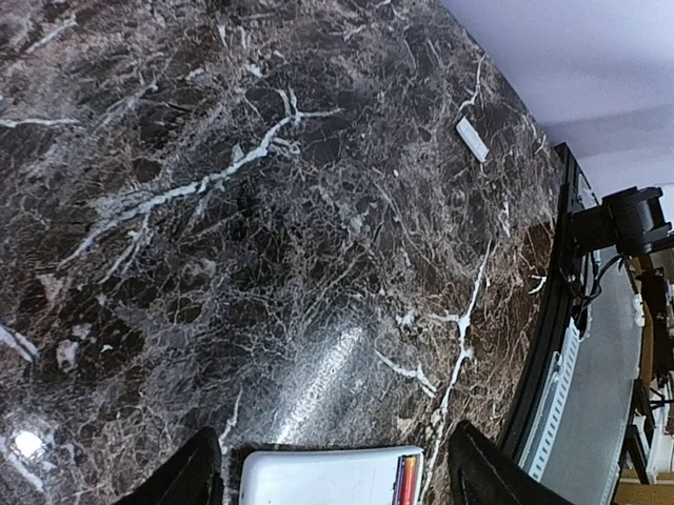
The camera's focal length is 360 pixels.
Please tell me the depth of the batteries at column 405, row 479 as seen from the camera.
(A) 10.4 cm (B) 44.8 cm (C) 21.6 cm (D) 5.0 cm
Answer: (C) 21.6 cm
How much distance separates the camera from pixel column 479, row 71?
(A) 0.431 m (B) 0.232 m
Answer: (A) 0.431 m
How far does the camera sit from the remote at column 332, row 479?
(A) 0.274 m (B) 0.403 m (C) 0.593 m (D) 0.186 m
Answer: (D) 0.186 m
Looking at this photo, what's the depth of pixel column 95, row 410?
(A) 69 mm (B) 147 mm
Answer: (B) 147 mm
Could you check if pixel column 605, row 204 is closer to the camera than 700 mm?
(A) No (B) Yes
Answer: (B) Yes
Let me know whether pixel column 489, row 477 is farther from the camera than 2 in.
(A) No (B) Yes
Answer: (B) Yes
